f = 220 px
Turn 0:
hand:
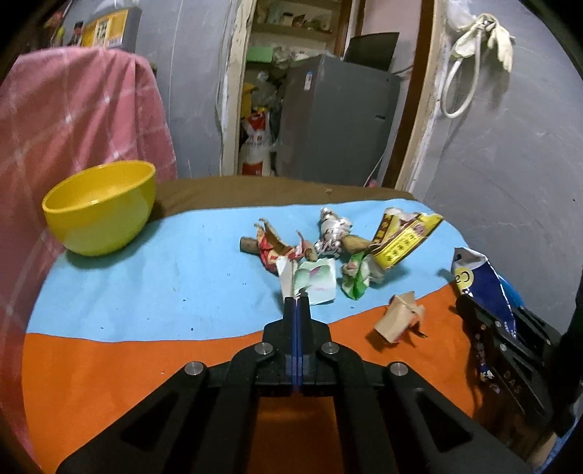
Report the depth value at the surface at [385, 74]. Around 82.8 cm
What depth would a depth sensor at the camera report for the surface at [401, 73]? Around 83.6 cm
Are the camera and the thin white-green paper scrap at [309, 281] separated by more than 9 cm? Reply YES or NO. YES
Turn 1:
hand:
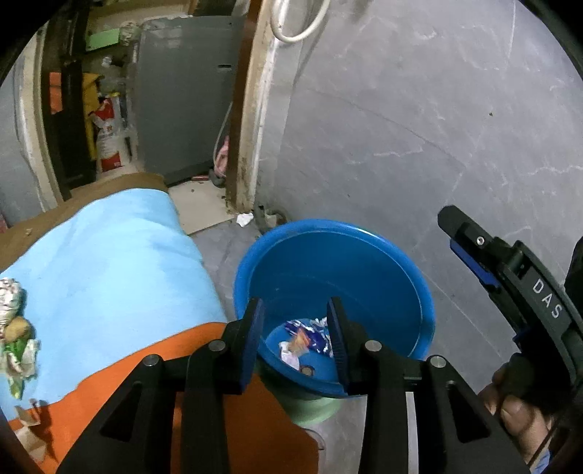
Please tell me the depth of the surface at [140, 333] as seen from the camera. Around 8.9 cm
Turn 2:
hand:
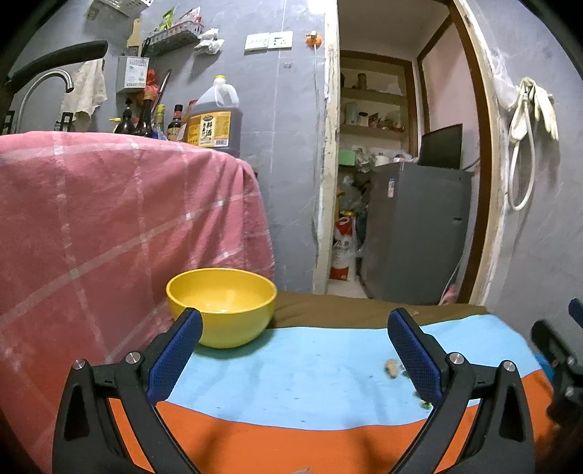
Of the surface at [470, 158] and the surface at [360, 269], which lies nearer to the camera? The surface at [470, 158]
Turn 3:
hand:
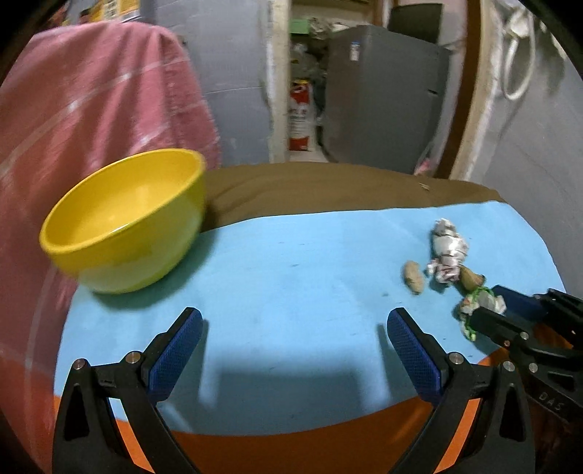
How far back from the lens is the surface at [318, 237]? Around 16.8 cm
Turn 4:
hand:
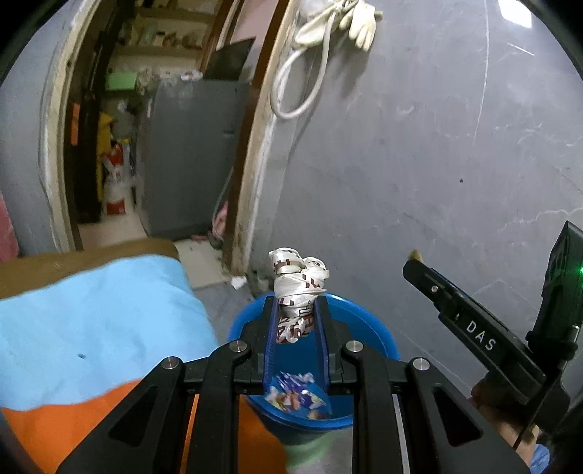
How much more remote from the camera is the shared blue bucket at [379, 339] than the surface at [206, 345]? Around 18.2 cm
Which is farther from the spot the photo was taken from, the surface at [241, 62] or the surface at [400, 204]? The surface at [241, 62]
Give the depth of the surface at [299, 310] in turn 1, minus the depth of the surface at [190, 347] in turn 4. 32.5 cm
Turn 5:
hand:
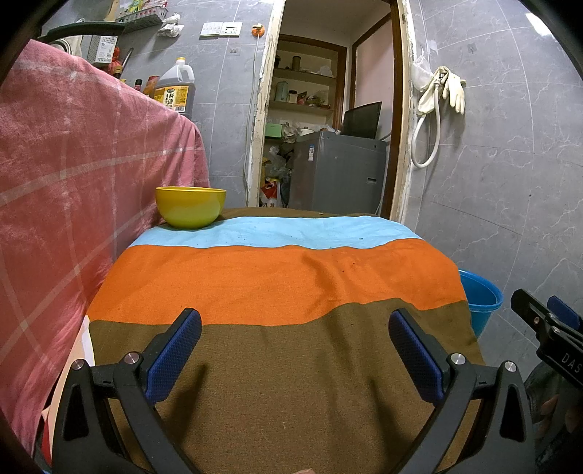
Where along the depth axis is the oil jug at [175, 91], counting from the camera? Around 49.3 cm
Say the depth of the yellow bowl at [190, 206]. Around 33.8 cm
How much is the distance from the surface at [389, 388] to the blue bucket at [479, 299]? Around 56.0 cm
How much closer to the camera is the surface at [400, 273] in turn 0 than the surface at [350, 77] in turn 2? 141.5 cm
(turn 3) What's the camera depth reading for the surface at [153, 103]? Around 23.3 cm
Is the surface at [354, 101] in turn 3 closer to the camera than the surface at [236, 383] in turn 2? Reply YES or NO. NO
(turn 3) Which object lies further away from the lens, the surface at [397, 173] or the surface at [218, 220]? The surface at [397, 173]
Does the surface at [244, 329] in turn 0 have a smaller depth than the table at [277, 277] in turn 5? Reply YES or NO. YES
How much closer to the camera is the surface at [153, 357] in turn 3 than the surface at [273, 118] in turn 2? 57.4 cm
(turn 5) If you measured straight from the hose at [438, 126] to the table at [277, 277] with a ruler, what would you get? Around 103.8 cm
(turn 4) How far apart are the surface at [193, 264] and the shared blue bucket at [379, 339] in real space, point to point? Around 93.0 cm
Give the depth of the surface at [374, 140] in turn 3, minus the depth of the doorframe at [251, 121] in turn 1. 27.1 cm
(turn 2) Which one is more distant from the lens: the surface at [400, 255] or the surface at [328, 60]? The surface at [400, 255]
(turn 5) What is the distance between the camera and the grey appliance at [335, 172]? Around 127.9 cm
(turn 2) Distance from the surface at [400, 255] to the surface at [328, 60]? Around 95.8 cm
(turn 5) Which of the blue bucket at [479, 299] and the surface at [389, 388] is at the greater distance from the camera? The blue bucket at [479, 299]
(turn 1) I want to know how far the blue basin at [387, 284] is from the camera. Around 34.3 cm
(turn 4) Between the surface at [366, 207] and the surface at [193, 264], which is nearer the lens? The surface at [366, 207]
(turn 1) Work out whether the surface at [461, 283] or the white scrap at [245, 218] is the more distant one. The white scrap at [245, 218]
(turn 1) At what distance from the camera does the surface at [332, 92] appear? Around 53.9 cm
